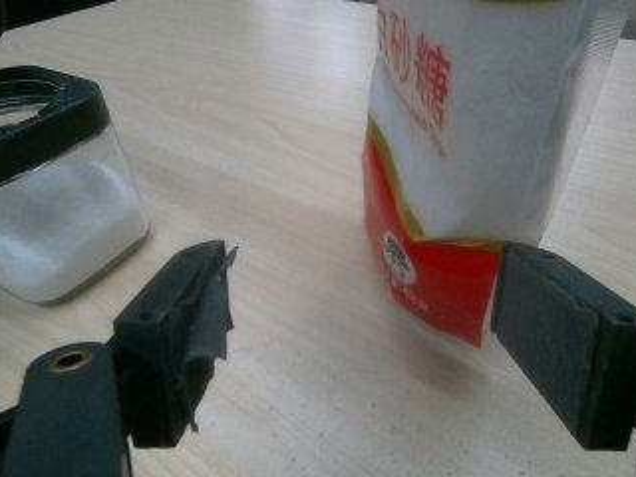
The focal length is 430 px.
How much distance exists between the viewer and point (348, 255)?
0.223 meters

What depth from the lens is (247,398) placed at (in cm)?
16.8

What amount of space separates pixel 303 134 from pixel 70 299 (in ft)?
0.612

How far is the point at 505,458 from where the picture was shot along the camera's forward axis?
0.148m

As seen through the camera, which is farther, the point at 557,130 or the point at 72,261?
the point at 72,261

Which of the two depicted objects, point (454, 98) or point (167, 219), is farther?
point (167, 219)

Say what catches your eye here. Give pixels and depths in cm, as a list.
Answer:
- sugar bag (477,128): 10.9 cm
- jar (28,187): 16.9 cm

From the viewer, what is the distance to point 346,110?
34.3 cm

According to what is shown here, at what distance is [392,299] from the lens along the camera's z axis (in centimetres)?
20.1

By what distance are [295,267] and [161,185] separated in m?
0.117

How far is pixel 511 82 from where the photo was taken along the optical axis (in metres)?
0.096

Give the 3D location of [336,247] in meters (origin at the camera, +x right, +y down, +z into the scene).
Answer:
(0.010, 0.005, 0.228)

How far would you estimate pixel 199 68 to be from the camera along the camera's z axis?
0.421 metres

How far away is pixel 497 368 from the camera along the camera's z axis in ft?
0.566

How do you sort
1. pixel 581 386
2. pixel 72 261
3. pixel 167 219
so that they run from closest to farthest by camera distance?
pixel 581 386 < pixel 72 261 < pixel 167 219

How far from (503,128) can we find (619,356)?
0.059 metres

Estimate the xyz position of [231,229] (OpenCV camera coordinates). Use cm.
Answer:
(-4.8, -0.5, 24.3)

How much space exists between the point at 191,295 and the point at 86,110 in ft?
0.445
